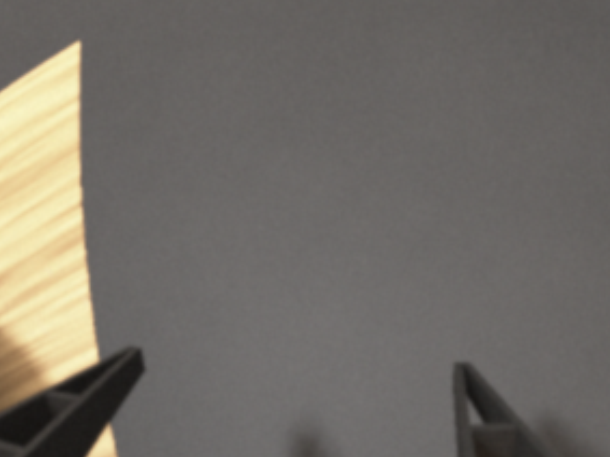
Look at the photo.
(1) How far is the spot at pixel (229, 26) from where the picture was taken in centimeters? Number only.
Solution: 27.4
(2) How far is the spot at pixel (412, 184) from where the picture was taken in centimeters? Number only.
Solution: 19.4
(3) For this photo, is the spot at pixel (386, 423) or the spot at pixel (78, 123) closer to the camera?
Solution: spot at pixel (386, 423)
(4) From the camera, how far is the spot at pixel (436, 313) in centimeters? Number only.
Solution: 17.0
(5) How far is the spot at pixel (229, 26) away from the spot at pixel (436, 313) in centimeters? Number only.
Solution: 17.9
